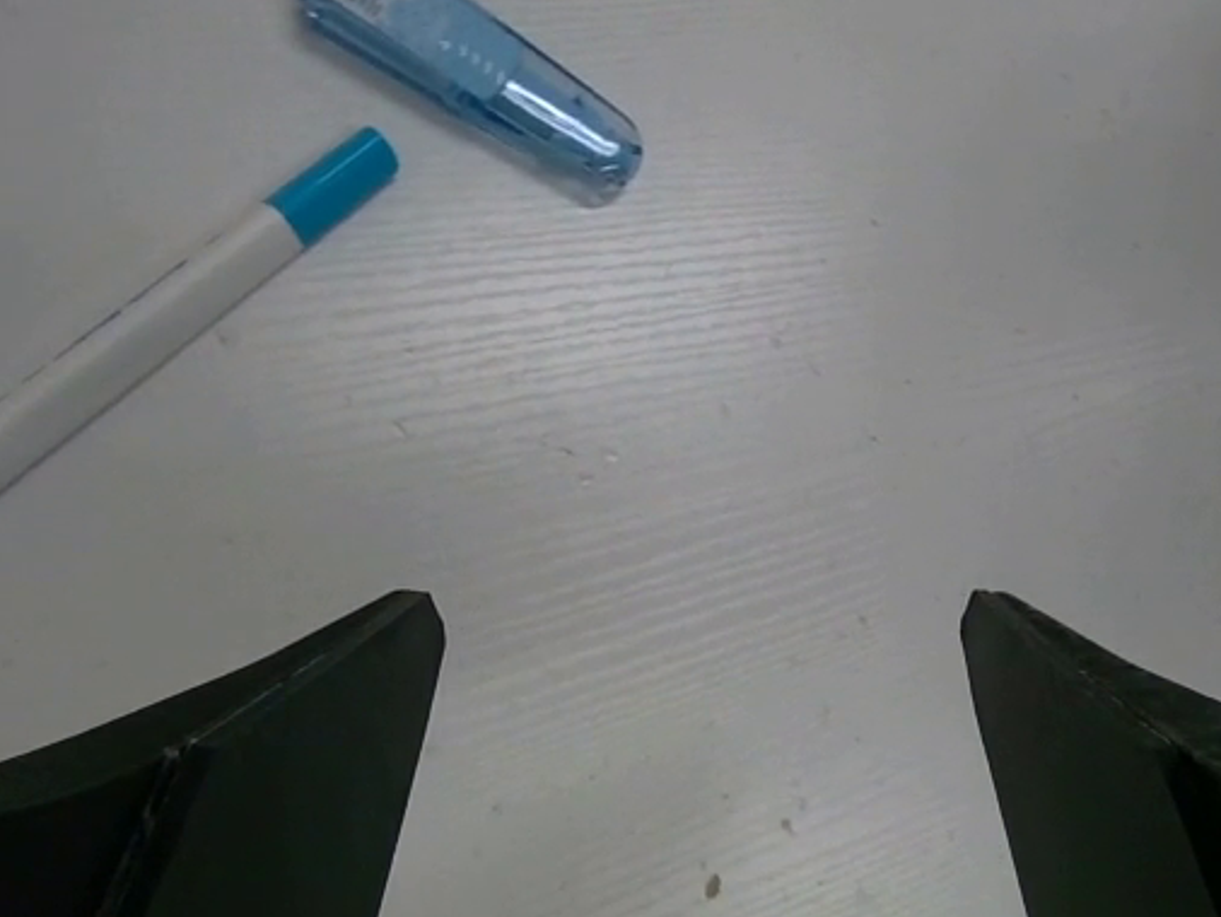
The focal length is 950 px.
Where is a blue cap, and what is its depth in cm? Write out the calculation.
Pixel: (355, 170)
Opposite edges: (288, 222), (389, 146)
Size in pixels = √((389 - 288)² + (222 - 146)²) = 126 px
True size ≈ 2.9 cm
Distance from the camera = focal length × true size / size in pixels = 950 × 2.9 / 126 = 21.9 cm
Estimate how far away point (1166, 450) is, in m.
0.308
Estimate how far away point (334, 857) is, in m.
0.111
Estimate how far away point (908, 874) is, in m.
0.258
